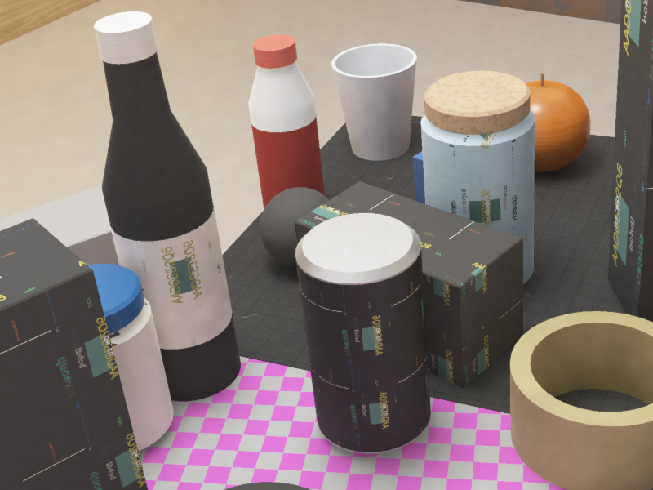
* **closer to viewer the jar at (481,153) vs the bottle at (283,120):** jar
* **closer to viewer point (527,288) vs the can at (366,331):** can at (366,331)
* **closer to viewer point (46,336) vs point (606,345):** point (46,336)
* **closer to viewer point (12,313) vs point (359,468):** point (12,313)
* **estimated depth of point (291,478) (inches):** 24
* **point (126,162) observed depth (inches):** 23
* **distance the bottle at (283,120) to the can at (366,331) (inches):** 10
